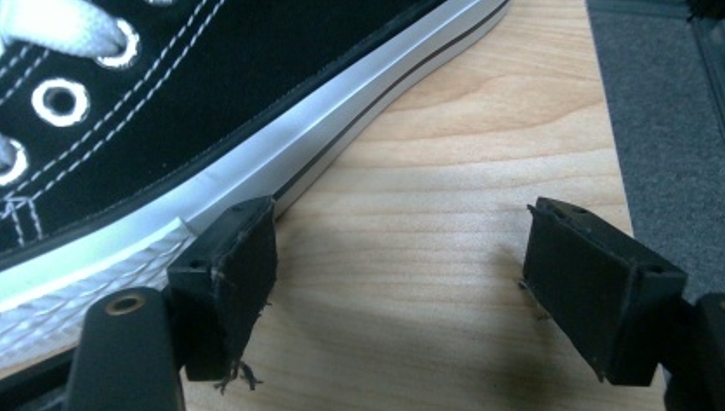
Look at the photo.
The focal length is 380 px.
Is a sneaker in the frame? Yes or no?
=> yes
